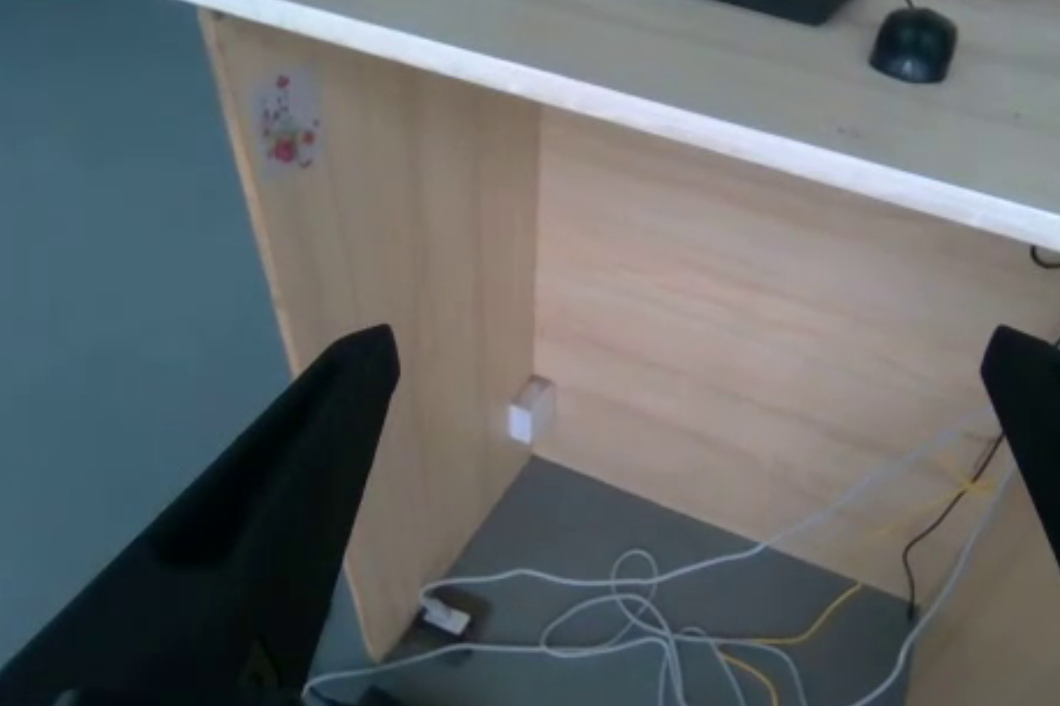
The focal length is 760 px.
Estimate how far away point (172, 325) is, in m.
1.436
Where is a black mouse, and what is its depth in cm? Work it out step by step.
Position in the image: (915, 38)
Endpoints: (878, 32), (953, 57)
Size in the image = √((953 − 878)² + (57 − 32)²) = 79 px
Real size ≈ 5.0 cm
Depth = focal length × real size ÷ size in the image = 760 × 5.0 ÷ 79 = 48.1 cm
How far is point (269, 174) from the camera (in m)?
0.516
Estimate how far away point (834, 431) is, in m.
1.167
